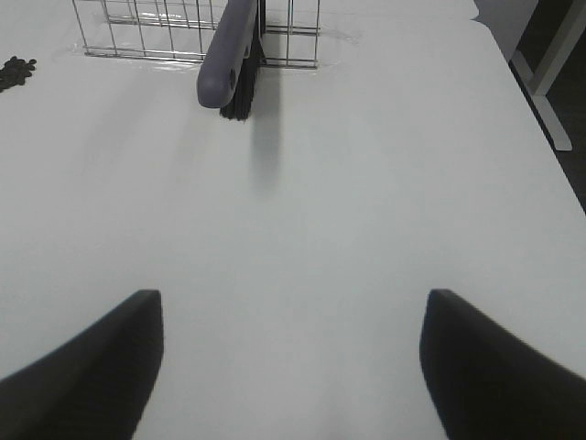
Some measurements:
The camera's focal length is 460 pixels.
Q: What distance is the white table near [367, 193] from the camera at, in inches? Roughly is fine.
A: About 18 in from the camera.
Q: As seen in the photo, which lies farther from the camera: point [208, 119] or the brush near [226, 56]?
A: The more distant is point [208, 119].
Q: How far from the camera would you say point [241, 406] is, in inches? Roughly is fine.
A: Point [241, 406] sits about 13 in away.
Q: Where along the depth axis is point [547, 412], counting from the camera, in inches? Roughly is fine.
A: The depth is 3 in.
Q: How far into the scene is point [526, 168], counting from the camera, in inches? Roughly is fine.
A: About 19 in from the camera.
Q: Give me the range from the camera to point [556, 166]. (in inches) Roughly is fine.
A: The depth is 19 in.
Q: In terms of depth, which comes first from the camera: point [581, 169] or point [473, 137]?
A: The closer one is point [473, 137].
